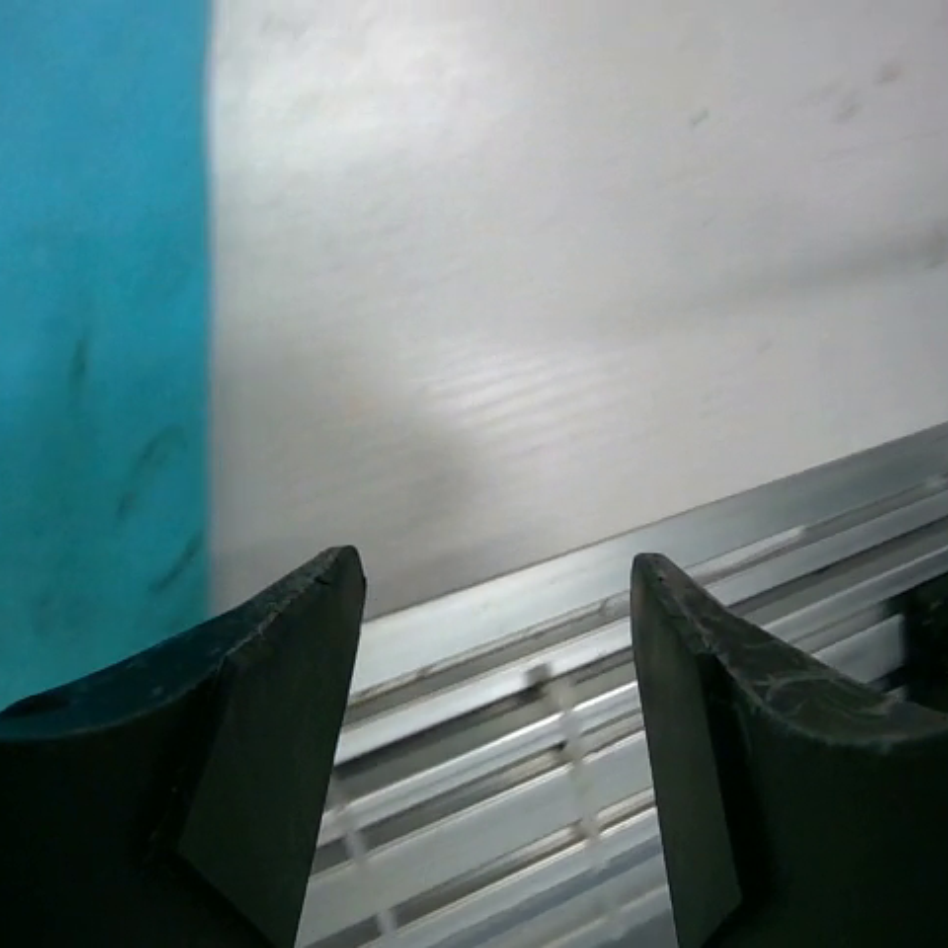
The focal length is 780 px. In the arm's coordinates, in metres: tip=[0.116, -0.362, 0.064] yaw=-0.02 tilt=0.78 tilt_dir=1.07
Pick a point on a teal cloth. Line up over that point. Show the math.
Teal cloth: pixel (54, 172)
Going straight down, the gripper lands at: (417, 509)
Gap right in the picture ≈ -0.071 m
Gap up in the picture ≈ 0.075 m
Picture right, in the arm's axes = (cos(yaw), sin(yaw)) = (cos(-0.02), sin(-0.02)) = (1.000, -0.020)
Picture up, in the arm's axes = (-sin(yaw), cos(yaw)) = (0.020, 1.000)
Move = gap right × picture right + gap up × picture up = -0.071 × (1.000, -0.020) + 0.075 × (0.020, 1.000) = (-0.069, 0.076) m
New position = tip + move = (0.116, -0.362) + (-0.069, 0.076) = (0.047, -0.286) m
Length of the move = √((-0.069)² + 0.076²) = 0.103 m
Lined up to begin with (within 0.02 m)? 0.103 ≥ 0.02, so no
